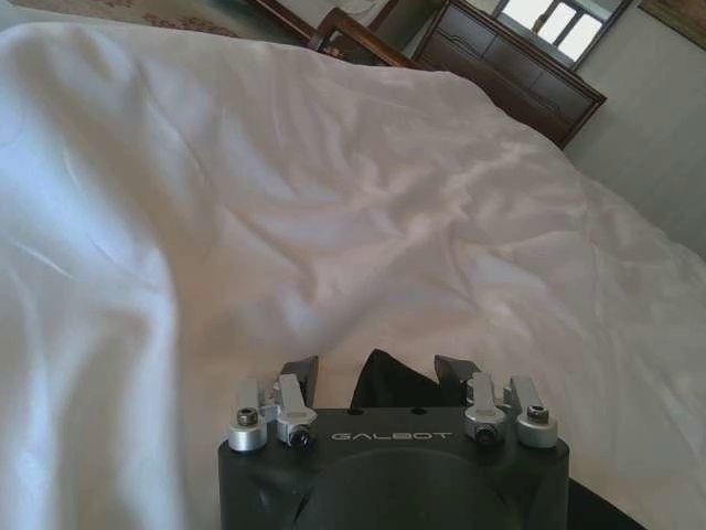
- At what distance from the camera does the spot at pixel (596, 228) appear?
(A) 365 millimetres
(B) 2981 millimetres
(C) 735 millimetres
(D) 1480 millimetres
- C
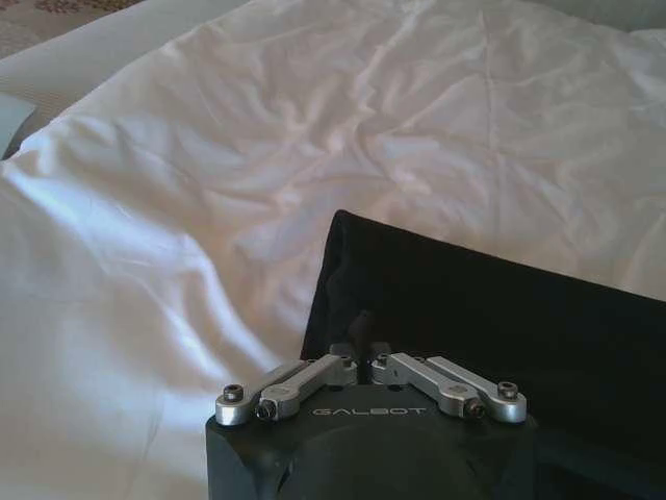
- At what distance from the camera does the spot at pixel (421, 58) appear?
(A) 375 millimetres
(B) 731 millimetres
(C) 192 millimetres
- B
